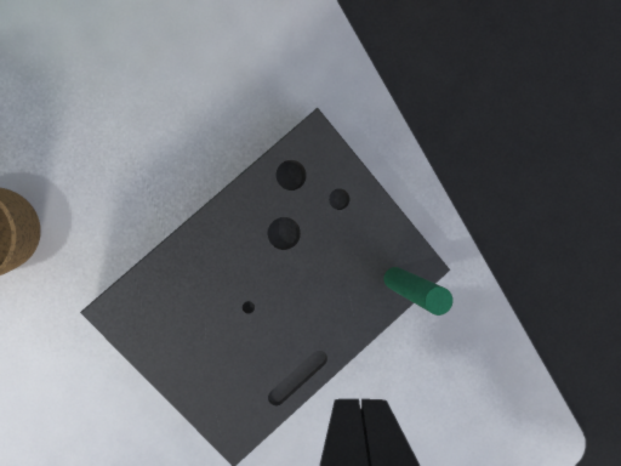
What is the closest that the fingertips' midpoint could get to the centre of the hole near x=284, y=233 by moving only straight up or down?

4 cm

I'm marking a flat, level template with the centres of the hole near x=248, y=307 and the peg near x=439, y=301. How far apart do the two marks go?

5 cm

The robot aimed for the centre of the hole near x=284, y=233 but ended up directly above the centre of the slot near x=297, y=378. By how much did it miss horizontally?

5 cm

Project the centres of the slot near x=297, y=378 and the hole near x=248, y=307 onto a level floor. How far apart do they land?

3 cm

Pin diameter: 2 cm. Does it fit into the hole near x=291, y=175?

Nope

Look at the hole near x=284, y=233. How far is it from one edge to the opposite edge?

1 cm

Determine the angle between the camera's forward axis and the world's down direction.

10°

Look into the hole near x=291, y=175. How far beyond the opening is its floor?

1 cm

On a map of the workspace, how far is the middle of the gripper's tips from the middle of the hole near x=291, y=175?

6 cm

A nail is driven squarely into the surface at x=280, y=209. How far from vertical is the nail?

0°

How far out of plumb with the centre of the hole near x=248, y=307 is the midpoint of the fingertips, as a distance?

3 cm

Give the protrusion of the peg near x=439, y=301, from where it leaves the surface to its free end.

4 cm

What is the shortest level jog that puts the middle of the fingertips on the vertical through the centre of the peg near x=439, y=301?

4 cm

